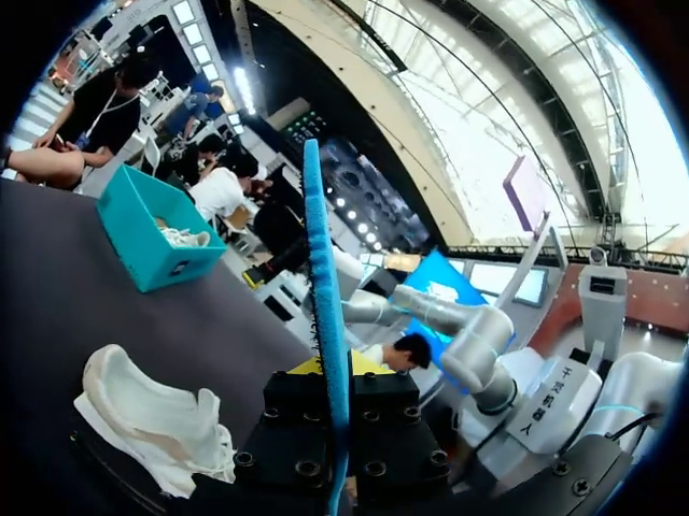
Question: how about pixel (285, 367), is it farther than 200cm from the camera
Answer: no

Question: Which is farther from the spot the photo was taken from, pixel (355, 312) or pixel (413, 119)? Tell me briefly.
Answer: In this photo, of pixel (355, 312) and pixel (413, 119), the more distant one is pixel (413, 119).

Question: From the camera, how far is pixel (425, 135)? Tell me briefly.
Answer: Pixel (425, 135) has a depth from the camera of 516cm.

Question: What distance is pixel (347, 170) from the camera at? Tell me briefly.
Answer: Pixel (347, 170) has a depth from the camera of 645cm.

Question: please estimate depth for pixel (397, 180)
Tell me briefly.
Answer: In camera coordinates, pixel (397, 180) has a depth of 618cm.

